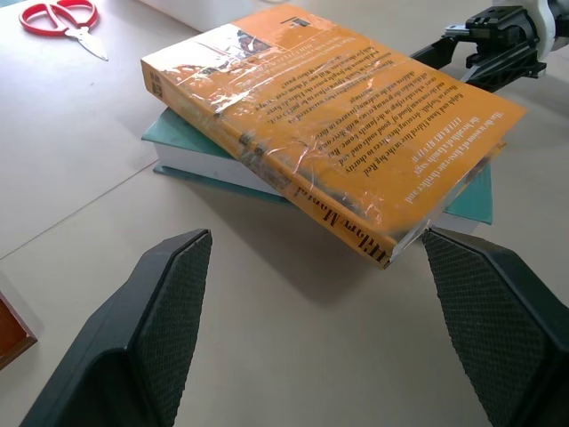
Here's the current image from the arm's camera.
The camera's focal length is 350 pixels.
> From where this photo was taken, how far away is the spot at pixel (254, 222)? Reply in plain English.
Roughly 23.7 centimetres from the viewpoint.
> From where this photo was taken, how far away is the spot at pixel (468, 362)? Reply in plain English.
Roughly 7.7 centimetres from the viewpoint.
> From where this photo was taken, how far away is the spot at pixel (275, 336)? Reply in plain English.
Roughly 18.8 centimetres from the viewpoint.
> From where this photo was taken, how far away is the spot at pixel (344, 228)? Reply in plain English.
Roughly 17.6 centimetres from the viewpoint.
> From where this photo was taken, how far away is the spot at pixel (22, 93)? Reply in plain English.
Roughly 33.0 centimetres from the viewpoint.
